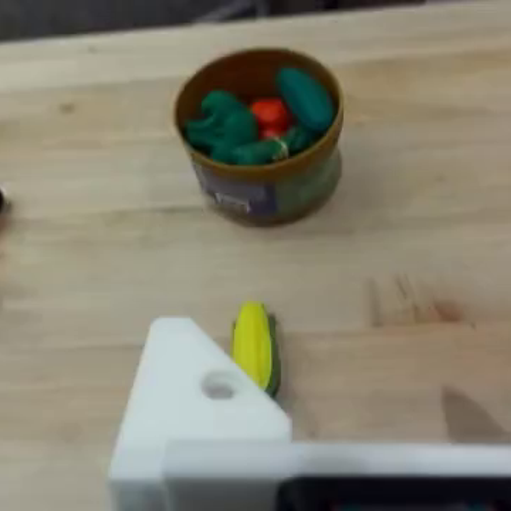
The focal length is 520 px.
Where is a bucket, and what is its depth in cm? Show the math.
Location: (268, 193)
Endpoints: (258, 48), (258, 223)
Span in pixels = 223 − 48 = 175 px
Real span ≈ 15.4 cm
Distance from the camera = focal length × real span ÷ span in pixels = 520 × 15.4 ÷ 175 = 45.8 cm
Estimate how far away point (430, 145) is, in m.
0.511
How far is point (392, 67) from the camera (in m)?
0.570
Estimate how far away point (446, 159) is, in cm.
50.1
